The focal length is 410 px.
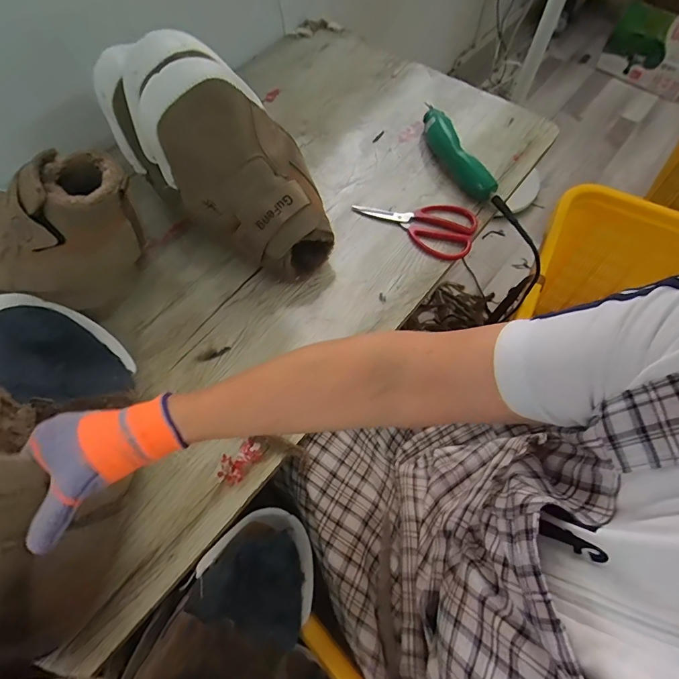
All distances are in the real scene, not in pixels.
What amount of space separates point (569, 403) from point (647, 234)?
2.696 feet

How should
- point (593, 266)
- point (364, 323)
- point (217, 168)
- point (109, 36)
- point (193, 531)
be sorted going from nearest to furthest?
point (193, 531), point (217, 168), point (364, 323), point (109, 36), point (593, 266)

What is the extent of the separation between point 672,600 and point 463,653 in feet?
0.449

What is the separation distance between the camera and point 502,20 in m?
1.420

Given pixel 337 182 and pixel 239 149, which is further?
pixel 337 182

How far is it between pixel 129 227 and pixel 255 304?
0.591 ft

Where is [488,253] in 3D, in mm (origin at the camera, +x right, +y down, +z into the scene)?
(444, -258, 1226)

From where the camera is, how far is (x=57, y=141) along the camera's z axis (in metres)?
0.638

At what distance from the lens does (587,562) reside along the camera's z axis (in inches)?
8.54

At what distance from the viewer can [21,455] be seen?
31.1 cm

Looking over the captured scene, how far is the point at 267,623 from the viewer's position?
1.611 ft

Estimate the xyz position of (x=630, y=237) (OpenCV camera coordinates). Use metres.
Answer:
(0.623, -0.219, 0.878)

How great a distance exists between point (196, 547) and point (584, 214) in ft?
3.097

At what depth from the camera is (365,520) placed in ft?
1.483

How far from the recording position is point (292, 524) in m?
0.522

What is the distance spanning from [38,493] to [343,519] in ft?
0.930

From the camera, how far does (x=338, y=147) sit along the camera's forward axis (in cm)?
73.8

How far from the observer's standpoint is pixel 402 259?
612mm

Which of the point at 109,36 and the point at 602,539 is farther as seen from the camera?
the point at 109,36

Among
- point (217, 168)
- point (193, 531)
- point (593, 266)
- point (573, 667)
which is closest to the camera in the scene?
point (573, 667)

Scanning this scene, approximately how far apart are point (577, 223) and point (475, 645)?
90.1 centimetres

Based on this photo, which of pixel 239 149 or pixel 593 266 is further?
pixel 593 266

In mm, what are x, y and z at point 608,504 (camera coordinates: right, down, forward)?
(151, 93, 231)
